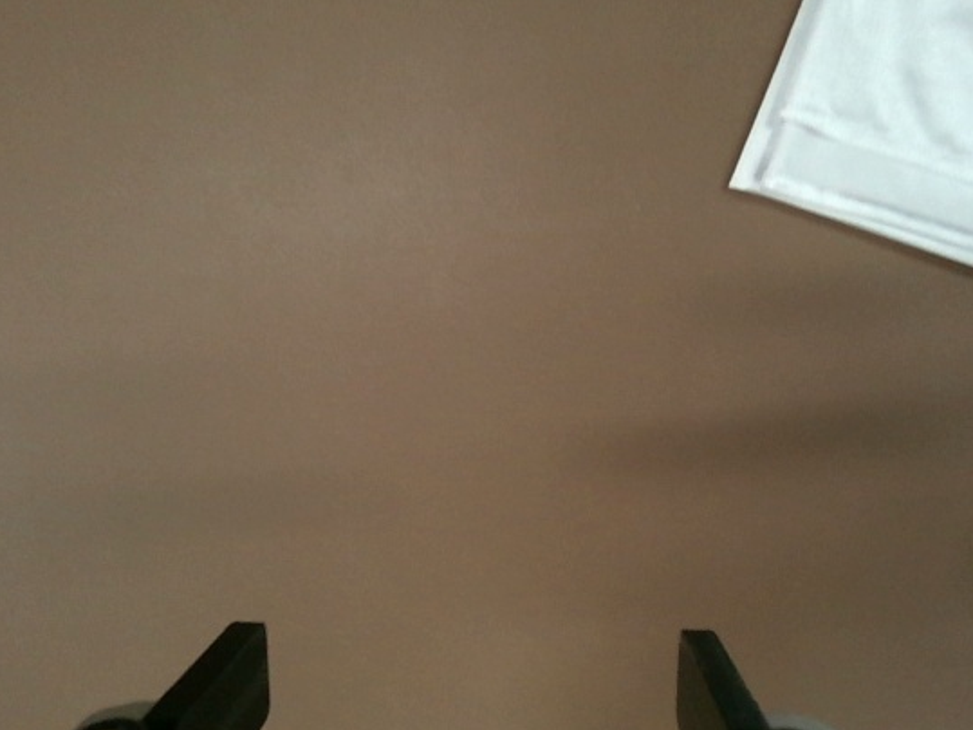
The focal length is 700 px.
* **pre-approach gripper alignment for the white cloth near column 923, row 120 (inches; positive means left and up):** (-9.2, +7.7)
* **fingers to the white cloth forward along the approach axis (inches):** 9.4
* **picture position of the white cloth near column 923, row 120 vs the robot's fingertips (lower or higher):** higher
